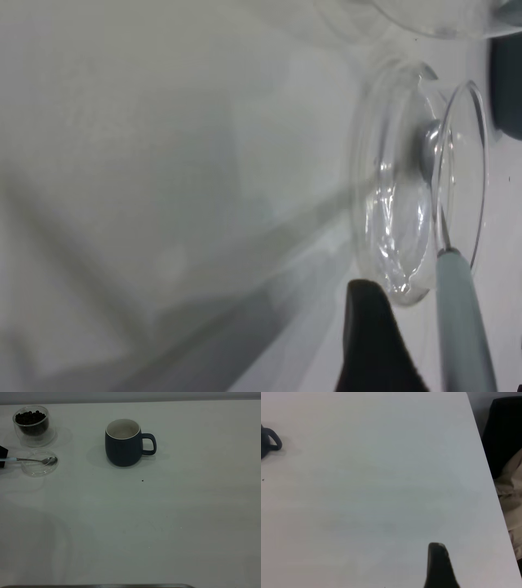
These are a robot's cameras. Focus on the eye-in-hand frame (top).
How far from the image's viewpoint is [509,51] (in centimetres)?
31.8

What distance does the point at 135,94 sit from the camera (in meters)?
0.091

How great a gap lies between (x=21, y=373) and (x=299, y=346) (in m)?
0.085

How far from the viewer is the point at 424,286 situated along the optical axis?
23.6cm

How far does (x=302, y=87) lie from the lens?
5.52 inches

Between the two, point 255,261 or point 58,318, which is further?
point 255,261

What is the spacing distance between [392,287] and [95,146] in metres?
0.152

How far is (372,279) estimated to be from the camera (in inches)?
7.40

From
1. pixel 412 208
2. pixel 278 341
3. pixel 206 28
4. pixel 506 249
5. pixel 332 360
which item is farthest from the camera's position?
pixel 506 249

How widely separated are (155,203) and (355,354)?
0.047 meters

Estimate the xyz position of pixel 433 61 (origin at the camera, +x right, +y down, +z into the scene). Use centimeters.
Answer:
(7.9, -6.6, 23.7)

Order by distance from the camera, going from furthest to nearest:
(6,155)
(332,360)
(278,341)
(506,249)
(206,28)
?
(506,249) > (332,360) > (278,341) > (206,28) > (6,155)

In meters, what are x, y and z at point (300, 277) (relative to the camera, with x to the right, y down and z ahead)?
(0.010, 0.022, 0.144)

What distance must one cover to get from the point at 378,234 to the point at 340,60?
0.069 m

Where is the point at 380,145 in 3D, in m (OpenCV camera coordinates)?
(0.043, -0.021, 0.187)

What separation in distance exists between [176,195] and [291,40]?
0.194 feet

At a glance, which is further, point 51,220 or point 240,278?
point 240,278

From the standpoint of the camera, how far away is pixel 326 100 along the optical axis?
152 millimetres

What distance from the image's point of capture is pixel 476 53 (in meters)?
0.302

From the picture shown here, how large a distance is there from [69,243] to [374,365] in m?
0.056

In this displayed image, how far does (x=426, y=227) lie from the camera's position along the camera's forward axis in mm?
234

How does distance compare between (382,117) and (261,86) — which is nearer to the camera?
(261,86)

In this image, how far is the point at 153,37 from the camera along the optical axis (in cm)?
9.5
